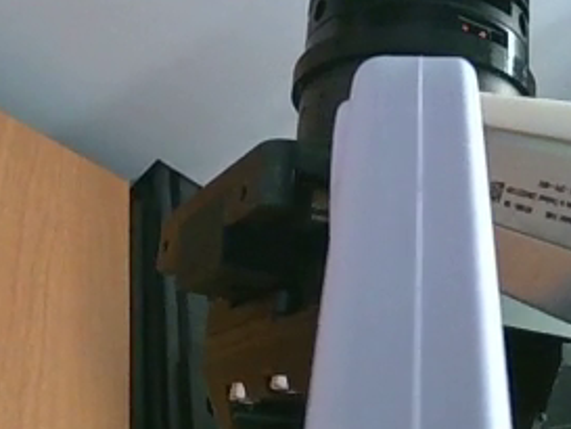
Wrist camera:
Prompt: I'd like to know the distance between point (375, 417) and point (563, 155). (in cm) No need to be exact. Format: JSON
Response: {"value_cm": 6}

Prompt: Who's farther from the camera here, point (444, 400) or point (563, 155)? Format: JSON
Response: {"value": "point (563, 155)"}

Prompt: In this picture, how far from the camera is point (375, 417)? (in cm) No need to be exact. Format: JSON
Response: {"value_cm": 7}

